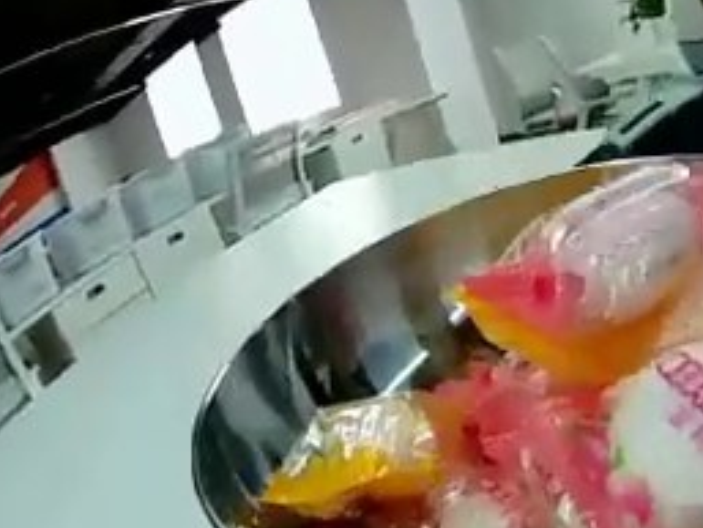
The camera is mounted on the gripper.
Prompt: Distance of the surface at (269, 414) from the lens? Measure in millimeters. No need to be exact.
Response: ~180 mm

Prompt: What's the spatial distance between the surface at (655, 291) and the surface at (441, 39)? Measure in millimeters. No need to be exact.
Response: ~4268 mm

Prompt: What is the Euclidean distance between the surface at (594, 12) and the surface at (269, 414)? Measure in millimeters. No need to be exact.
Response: ~4850 mm

